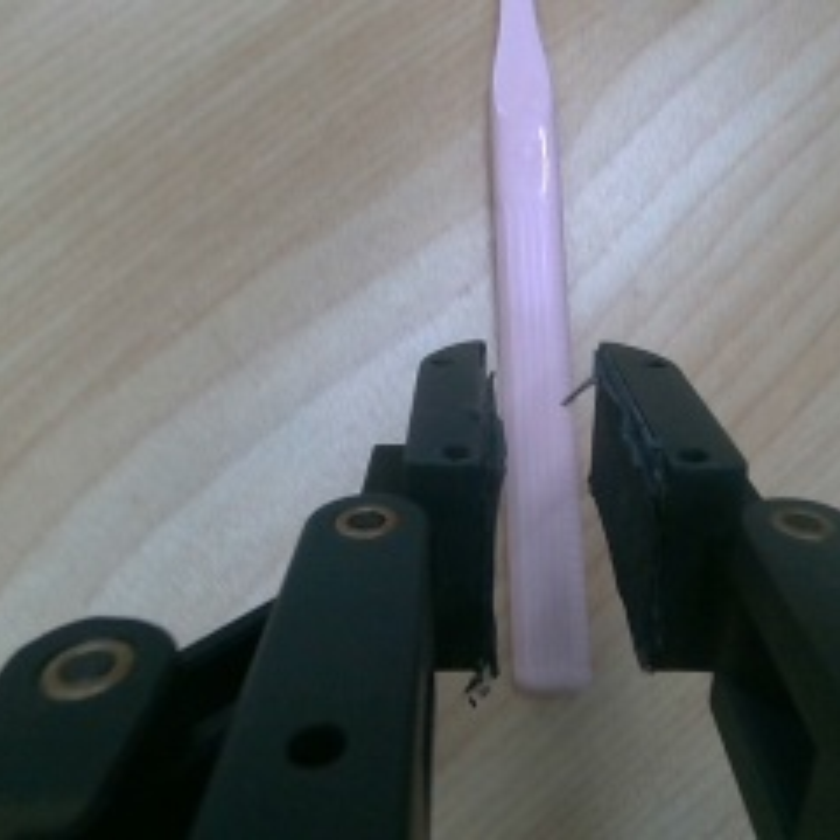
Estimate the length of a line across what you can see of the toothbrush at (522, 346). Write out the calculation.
Actual size ~ 1.3 cm
Edge pixels: (497, 348), (567, 344)
Size in the image = sqrt((567 - 497)**2 + (348 - 344)**2) = 70 px
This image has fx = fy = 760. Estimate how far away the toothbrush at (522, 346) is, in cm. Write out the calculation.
Distance = focal length * actual size / size in the image = 760 * 1.3 / 70 = 14.1 cm
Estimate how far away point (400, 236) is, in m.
0.143
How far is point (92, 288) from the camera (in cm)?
13.8
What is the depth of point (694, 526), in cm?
8.0
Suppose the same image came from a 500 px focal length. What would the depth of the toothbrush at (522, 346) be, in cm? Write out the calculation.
Distance = focal length * actual size / size in the image = 500 * 1.3 / 70 = 9.3 cm
